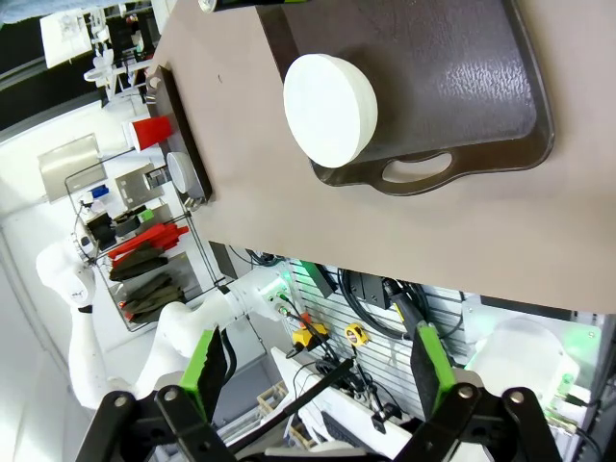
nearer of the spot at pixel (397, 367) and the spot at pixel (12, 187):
spot at pixel (397, 367)
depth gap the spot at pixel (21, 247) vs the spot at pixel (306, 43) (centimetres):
291
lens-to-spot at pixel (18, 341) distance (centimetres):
276
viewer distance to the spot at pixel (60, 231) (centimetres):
353
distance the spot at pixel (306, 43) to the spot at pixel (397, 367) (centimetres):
72
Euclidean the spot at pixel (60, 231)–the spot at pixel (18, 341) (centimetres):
145
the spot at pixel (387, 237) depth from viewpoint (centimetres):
41
